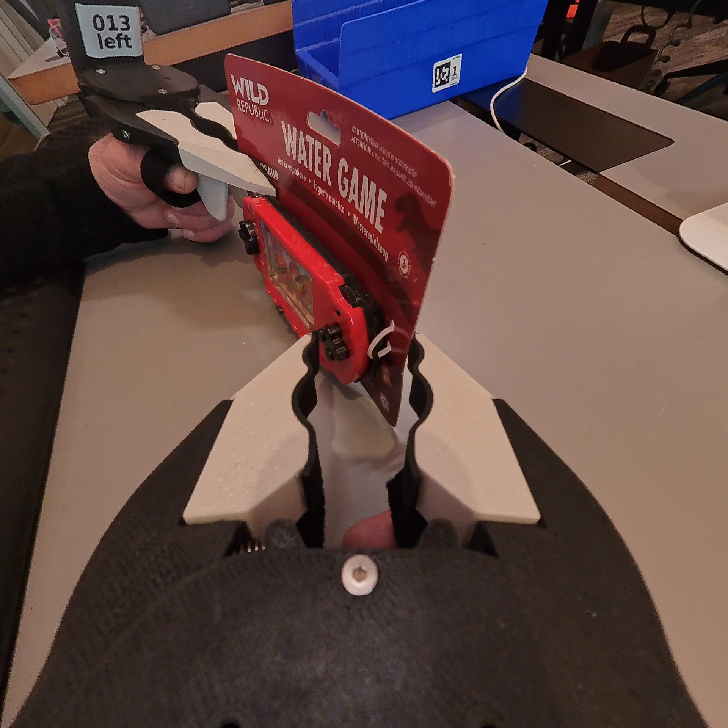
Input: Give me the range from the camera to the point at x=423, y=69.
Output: 388 mm
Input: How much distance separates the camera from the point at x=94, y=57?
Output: 215 mm
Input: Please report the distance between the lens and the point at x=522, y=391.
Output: 196 mm
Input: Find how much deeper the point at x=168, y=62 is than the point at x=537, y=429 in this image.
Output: 309 mm
